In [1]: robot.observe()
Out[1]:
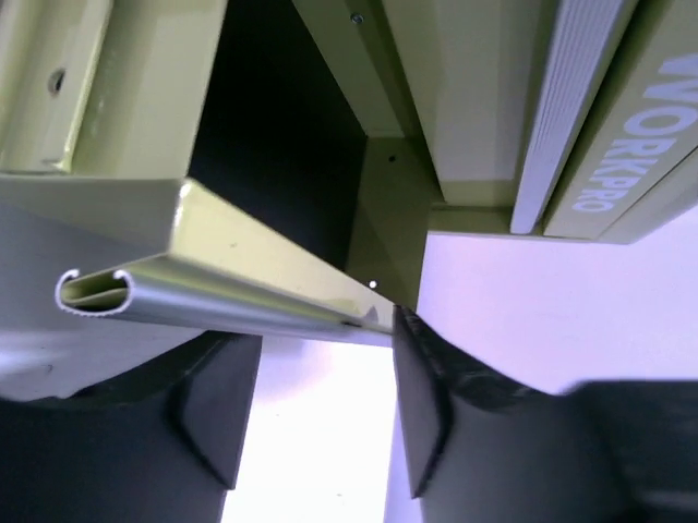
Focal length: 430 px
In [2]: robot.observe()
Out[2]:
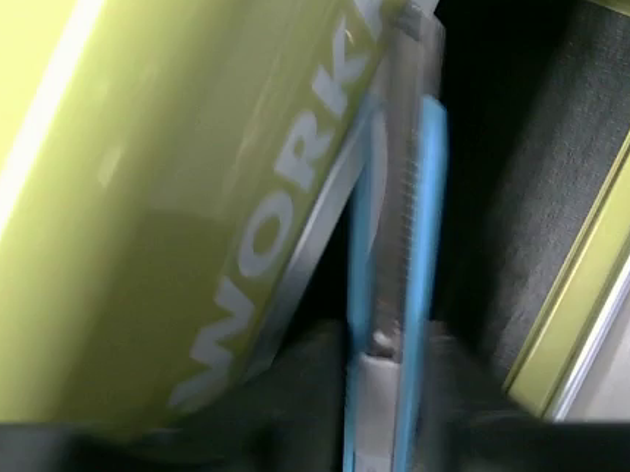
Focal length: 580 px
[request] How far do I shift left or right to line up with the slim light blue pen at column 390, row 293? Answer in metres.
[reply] That's 0.003 m to the right.
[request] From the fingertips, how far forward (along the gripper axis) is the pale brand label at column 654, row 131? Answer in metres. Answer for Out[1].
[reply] 0.026 m in the pointing direction.
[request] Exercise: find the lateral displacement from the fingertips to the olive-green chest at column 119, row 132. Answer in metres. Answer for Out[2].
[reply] 0.030 m to the left, approximately.
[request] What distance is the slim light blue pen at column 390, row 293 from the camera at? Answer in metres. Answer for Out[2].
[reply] Estimated at 0.132 m.
